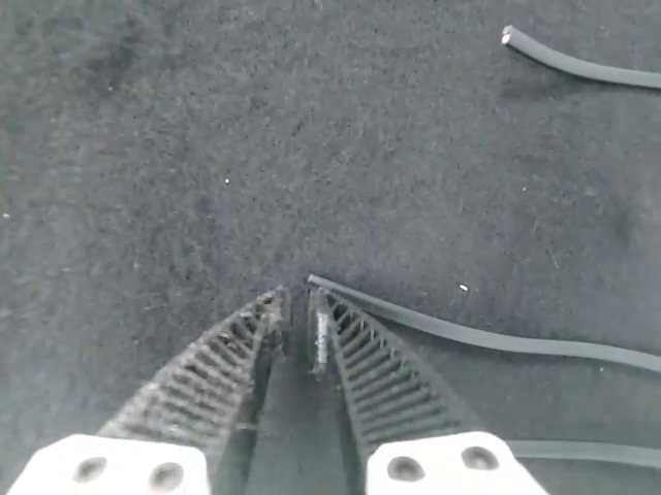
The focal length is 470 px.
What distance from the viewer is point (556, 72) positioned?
16.7 centimetres

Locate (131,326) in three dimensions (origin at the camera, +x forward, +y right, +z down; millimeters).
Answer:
(140, -57, 26)

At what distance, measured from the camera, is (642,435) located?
15.9 centimetres

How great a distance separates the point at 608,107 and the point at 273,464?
0.550 feet

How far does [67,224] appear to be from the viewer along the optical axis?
14.1 centimetres

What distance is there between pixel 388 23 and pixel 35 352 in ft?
0.497

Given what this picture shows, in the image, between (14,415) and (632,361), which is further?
(632,361)

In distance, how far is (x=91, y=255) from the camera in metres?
0.141

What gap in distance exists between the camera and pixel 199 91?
0.150 metres

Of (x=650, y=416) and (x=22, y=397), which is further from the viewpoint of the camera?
(x=650, y=416)

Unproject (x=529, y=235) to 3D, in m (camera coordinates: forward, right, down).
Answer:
(0.161, 0.070, -0.002)

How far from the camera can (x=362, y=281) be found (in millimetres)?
151

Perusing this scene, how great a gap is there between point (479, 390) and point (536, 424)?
0.022 m

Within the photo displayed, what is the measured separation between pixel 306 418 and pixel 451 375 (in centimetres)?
4.9

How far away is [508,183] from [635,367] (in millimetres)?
77

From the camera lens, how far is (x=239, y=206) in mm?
148

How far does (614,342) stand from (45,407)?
7.15 inches

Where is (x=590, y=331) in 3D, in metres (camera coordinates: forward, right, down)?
(0.161, 0.091, 0.031)

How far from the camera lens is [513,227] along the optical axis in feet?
0.527

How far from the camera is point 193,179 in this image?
0.483ft
